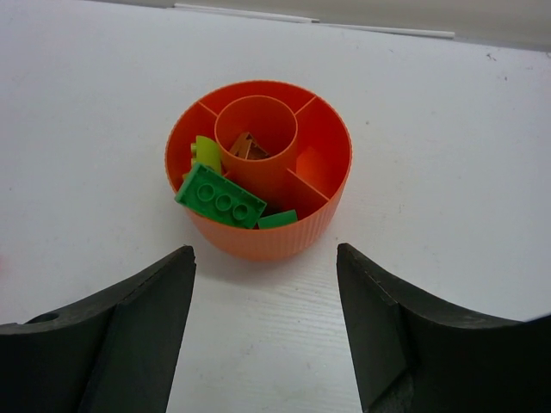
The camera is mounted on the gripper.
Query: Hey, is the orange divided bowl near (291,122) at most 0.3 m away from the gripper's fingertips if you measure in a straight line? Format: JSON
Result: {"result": true}
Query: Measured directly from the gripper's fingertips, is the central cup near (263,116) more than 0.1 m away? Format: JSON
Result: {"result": true}
